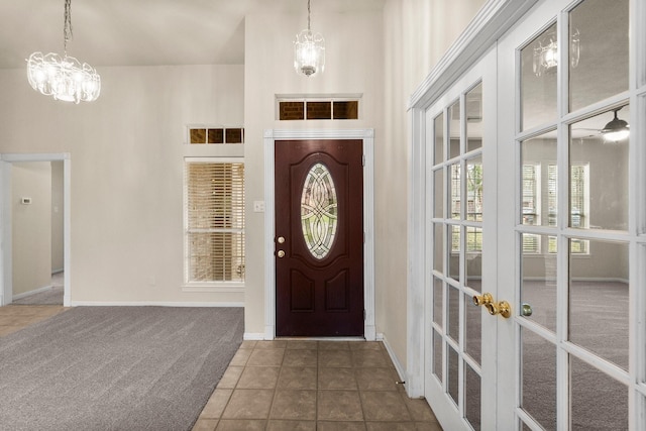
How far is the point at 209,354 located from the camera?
10.1ft

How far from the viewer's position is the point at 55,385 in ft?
8.25

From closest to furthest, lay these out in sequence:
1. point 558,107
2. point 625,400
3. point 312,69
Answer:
point 625,400 → point 558,107 → point 312,69

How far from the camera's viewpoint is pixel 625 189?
0.83 m

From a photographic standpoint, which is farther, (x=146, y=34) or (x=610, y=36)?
(x=146, y=34)

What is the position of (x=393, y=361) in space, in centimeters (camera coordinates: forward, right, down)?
(290, 59, 123)

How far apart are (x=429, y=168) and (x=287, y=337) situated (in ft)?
7.33

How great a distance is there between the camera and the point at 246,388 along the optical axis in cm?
249

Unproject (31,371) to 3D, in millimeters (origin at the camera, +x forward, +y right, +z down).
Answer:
(2715, -2295, 1233)

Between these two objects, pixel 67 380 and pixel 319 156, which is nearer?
pixel 67 380

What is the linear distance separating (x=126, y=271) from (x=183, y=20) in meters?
3.20

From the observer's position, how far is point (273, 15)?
3.41 m

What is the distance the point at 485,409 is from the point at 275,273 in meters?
2.29

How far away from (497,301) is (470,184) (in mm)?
564

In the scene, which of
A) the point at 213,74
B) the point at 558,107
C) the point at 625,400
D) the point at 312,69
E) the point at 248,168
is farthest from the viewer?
the point at 213,74

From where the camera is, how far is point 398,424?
6.76 ft

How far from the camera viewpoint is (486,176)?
4.92 ft

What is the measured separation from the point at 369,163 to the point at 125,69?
11.8 ft

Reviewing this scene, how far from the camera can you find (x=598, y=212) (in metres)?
0.92

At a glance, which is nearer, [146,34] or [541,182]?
[541,182]

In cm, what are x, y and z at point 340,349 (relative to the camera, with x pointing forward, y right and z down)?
(320, 16, 125)

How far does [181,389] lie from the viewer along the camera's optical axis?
2477mm

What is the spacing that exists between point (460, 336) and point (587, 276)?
0.91 meters
